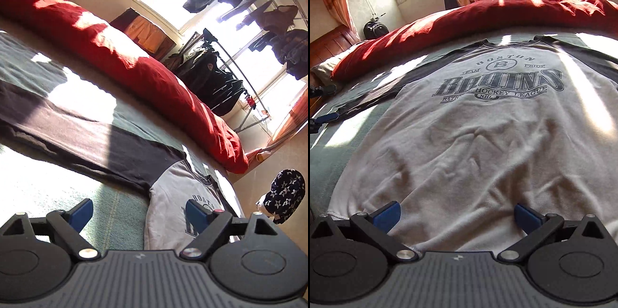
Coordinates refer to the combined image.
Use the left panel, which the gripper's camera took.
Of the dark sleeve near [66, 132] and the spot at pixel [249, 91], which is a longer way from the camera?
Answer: Measured from the camera, the farther of the dark sleeve near [66, 132] and the spot at pixel [249, 91] is the spot at pixel [249, 91].
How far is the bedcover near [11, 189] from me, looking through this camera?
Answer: The distance from the camera to the bedcover near [11, 189] is 0.147 metres.
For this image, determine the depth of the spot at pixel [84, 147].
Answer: The spot at pixel [84, 147] sits 0.283 metres from the camera.
